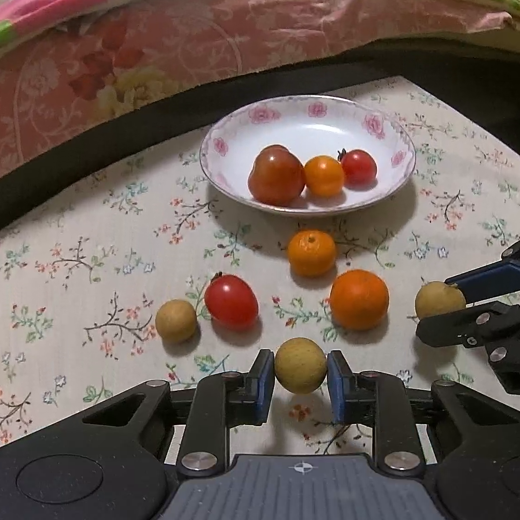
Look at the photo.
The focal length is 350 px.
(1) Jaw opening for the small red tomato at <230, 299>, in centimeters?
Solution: 3.4cm
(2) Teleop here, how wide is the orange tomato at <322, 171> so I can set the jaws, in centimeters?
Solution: 3.1cm
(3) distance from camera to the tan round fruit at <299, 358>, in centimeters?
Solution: 14.9cm
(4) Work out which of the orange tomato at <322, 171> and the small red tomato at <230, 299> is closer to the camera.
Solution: The small red tomato
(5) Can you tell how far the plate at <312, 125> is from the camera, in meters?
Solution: 0.331m
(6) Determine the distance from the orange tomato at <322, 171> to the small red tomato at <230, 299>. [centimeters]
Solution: 12.4cm
